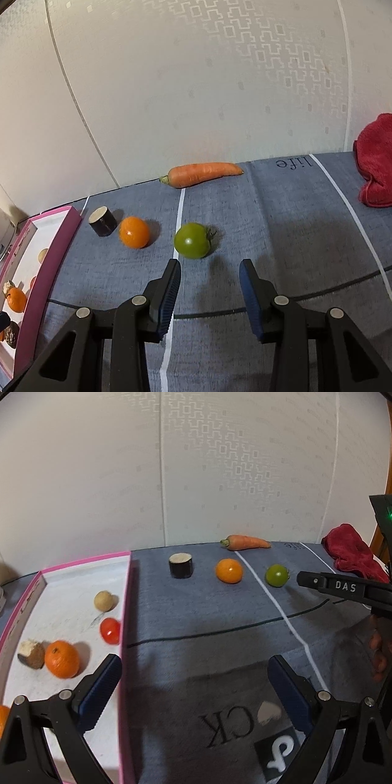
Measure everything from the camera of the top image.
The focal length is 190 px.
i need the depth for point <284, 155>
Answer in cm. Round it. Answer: 26 centimetres
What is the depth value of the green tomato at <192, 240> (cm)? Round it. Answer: 16 centimetres
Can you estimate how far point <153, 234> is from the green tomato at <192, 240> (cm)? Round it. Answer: 7 centimetres
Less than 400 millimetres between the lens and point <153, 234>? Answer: yes
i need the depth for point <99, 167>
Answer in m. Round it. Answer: 0.29 metres
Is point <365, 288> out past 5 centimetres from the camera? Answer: yes
